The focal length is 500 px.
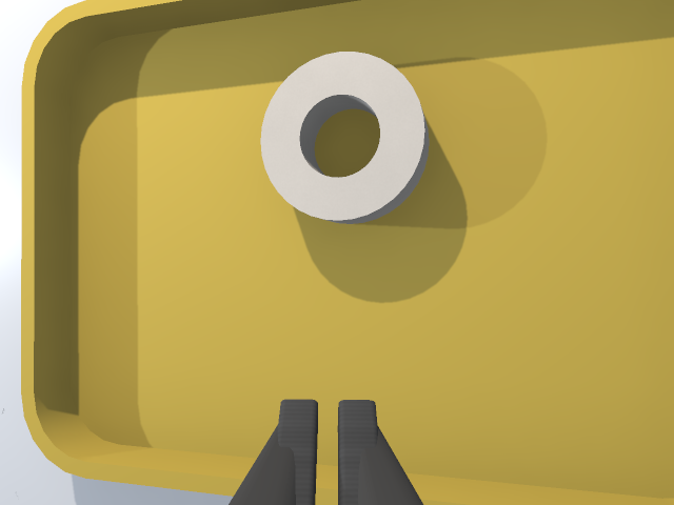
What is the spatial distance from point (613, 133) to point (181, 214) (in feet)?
0.59

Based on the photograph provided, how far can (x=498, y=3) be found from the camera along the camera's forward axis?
195mm

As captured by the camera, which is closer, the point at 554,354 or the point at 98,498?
the point at 554,354

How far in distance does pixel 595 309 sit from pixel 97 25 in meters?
0.24

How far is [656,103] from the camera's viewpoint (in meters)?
0.18

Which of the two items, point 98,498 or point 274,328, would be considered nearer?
point 274,328

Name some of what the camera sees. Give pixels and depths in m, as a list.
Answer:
- tray (395, 309): 0.204 m

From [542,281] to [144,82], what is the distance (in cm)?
19.8

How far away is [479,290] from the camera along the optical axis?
0.641 ft

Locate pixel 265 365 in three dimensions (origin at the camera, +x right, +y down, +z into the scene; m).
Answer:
(-0.031, 0.049, 0.218)

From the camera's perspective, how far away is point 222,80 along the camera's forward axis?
0.742 feet

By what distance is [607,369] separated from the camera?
183 millimetres

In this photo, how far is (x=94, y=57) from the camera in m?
0.24

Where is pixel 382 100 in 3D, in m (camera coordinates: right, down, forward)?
(0.017, -0.057, 0.188)

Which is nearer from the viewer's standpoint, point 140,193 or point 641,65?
point 641,65

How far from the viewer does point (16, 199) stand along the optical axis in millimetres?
260

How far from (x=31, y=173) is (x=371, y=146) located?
0.508ft

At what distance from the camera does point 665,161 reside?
18.0 cm
